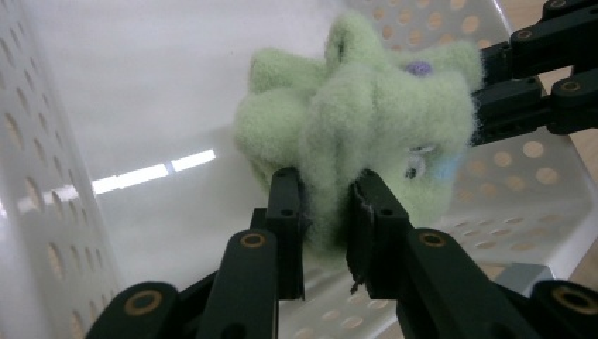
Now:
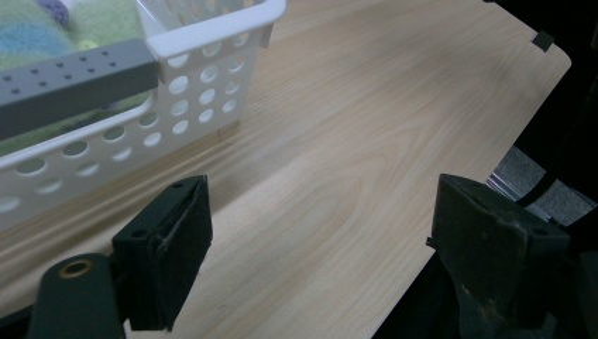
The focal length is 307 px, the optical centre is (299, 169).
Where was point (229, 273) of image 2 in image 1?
out of view
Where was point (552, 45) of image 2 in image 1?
out of view
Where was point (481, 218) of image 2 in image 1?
on the gripper
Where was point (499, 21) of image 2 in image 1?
out of view
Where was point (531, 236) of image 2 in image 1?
on the gripper
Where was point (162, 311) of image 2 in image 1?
on the gripper
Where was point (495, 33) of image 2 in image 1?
out of view
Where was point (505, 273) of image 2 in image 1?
on the gripper
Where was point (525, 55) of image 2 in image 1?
out of view
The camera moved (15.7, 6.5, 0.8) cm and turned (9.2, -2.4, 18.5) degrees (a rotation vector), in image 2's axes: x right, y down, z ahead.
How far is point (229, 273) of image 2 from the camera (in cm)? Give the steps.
Match in image 1: out of view, so can't triangulate
Estimated depth ≈ 14.6 cm
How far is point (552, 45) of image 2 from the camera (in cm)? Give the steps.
Match in image 1: out of view, so can't triangulate
Estimated depth ≈ 38.6 cm
